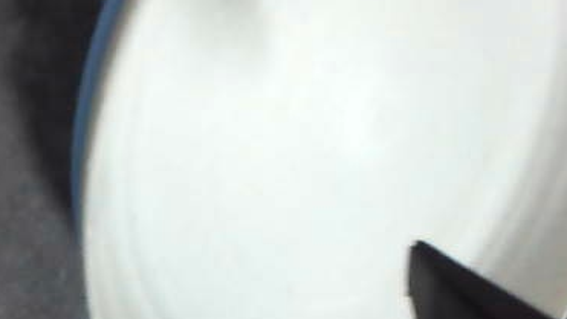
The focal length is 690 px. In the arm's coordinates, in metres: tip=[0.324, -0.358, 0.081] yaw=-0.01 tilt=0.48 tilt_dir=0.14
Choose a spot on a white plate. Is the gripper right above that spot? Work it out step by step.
White plate: at (373, 84)
Where the gripper would land: (122, 182)
Error right in the image ≈ 0.075 m
Error up in the image ≈ 0.013 m
Image right, in the arm's axes = (cos(yaw), sin(yaw)) = (cos(-0.01), sin(-0.01)) = (1.000, -0.010)
Image up, in the arm's axes = (-sin(yaw), cos(yaw)) = (0.010, 1.000)
Move = error right × image right + error up × image up = 0.075 × (1.000, -0.010) + 0.013 × (0.010, 1.000) = (0.075, 0.012) m
Target = tip + move = (0.324, -0.358) + (0.075, 0.012) = (0.399, -0.346) m
Distance to move = √(0.075² + 0.012²) = 0.076 m
Lined up (within 0.02 m)? 0.076 ≥ 0.02, so no
